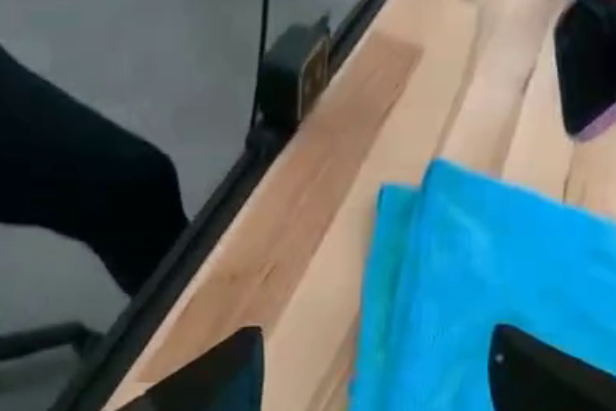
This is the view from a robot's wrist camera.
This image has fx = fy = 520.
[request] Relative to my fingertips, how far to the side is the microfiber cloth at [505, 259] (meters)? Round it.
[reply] My estimate is 0.09 meters right.
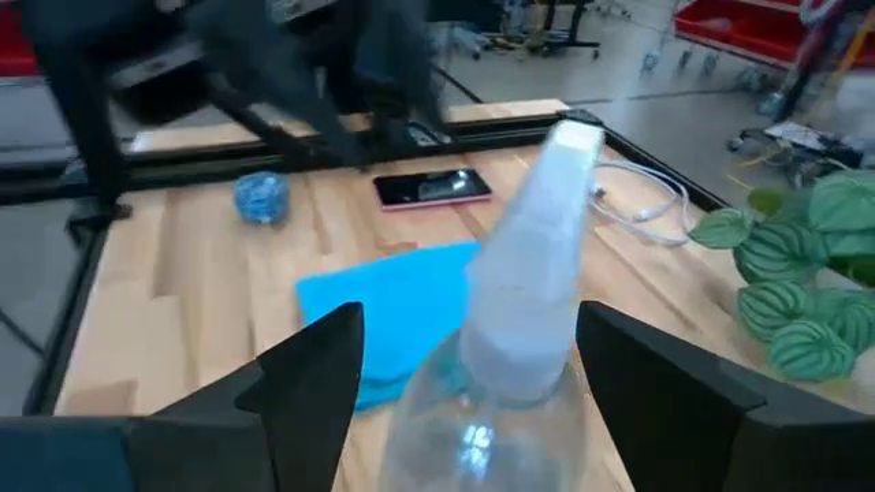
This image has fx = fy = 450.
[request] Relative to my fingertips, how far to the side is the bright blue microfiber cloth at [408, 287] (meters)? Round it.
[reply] My estimate is 0.04 meters left.
